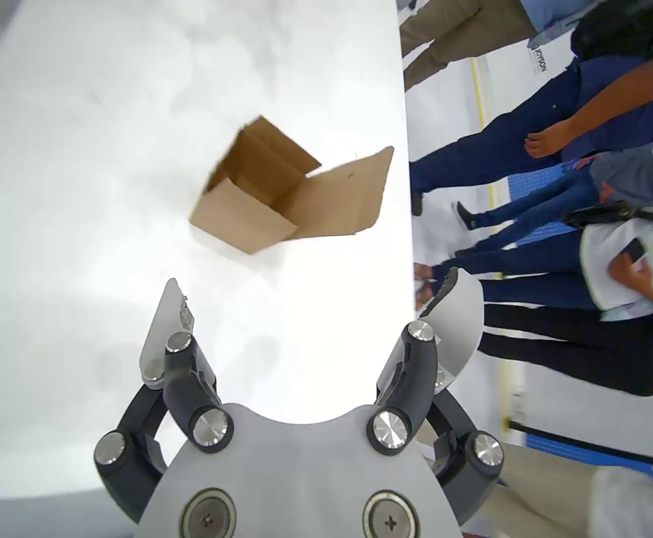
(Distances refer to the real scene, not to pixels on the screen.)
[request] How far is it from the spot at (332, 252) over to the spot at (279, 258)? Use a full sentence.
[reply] Going straight from the spot at (332, 252) to the spot at (279, 258) covers 3.4 inches.
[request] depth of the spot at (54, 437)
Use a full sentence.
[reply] The camera sees the spot at (54, 437) at a depth of 7.3 inches.
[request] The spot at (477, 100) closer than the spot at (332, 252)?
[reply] No.
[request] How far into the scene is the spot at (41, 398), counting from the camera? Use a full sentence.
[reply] The spot at (41, 398) has a depth from the camera of 7.2 inches.
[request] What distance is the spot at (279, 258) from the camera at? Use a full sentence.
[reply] In this image, the depth of the spot at (279, 258) is roughly 12.4 inches.
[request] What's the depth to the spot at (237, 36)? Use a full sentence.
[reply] The distance between the lens and the spot at (237, 36) is 12.7 inches.
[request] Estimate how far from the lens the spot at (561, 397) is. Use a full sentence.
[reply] The spot at (561, 397) lies at roughly 77.5 inches from the camera.
